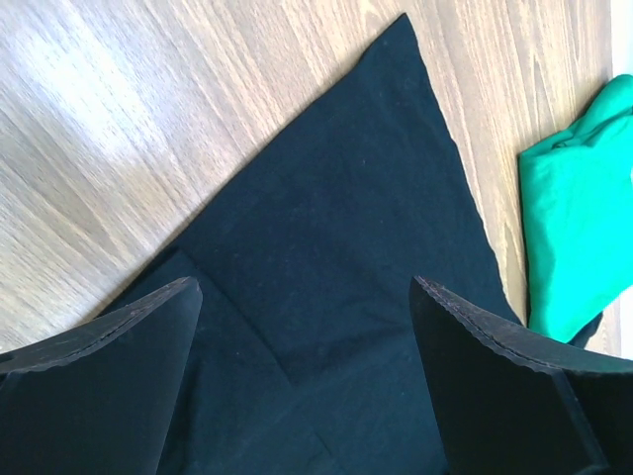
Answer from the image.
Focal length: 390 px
Find the depth of the point at (571, 166). 37.9 cm
Of the point at (571, 111) and the point at (332, 73), which is a longer way from the camera? the point at (571, 111)
5 cm — is the point at (427, 326) closer than that to the camera? nope
Who's closer to the camera, the point at (129, 71) or the point at (493, 62)? the point at (129, 71)
